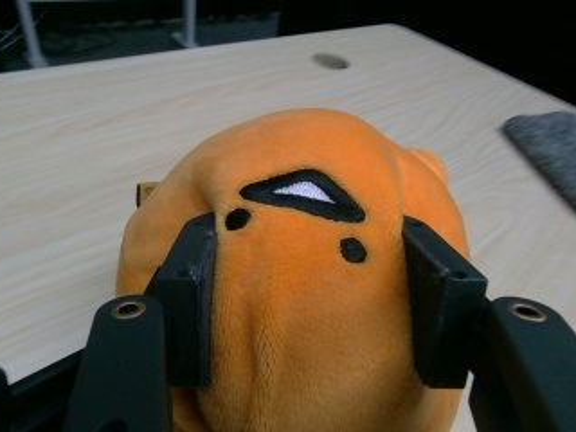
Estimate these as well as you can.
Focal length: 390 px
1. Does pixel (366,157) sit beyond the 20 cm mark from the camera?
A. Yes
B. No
B
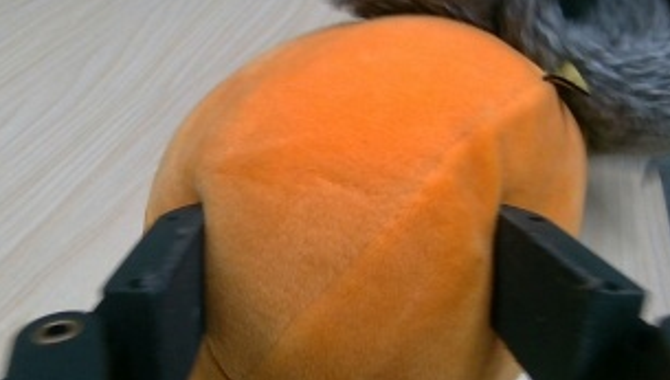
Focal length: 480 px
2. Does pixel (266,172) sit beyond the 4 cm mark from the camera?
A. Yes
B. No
A
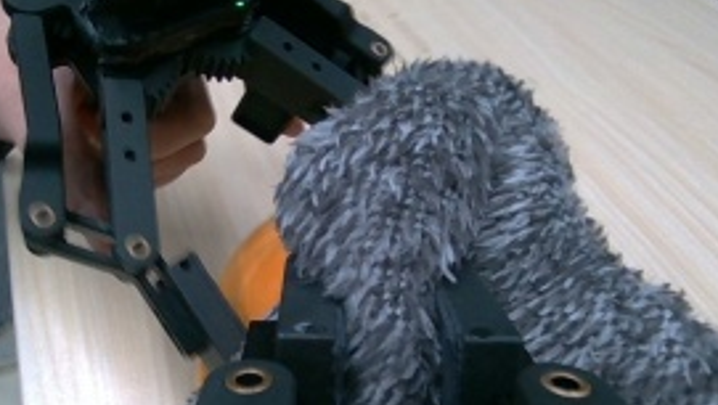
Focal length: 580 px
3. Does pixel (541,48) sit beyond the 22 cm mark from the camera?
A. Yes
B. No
A
